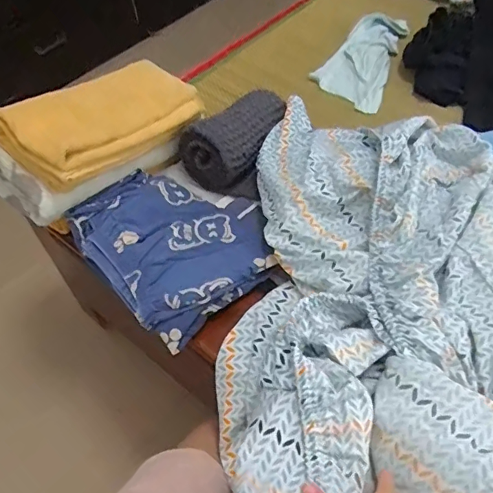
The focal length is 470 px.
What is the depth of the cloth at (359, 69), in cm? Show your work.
Endpoints: (402, 19), (357, 110)
Physical size ≈ 22.8 cm
Size in pixels = √((402 - 357)² + (110 - 19)²) = 102 px
Depth = focal length · physical size / size in pixels = 470 · 22.8 / 102 = 105.1 cm
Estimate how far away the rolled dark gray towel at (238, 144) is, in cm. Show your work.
Endpoints: (256, 89), (225, 194)
Physical size ≈ 18.7 cm
Size in pixels = √((256 - 225)² + (194 - 89)²) = 109 px
Depth = focal length · physical size / size in pixels = 470 · 18.7 / 109 = 80.6 cm
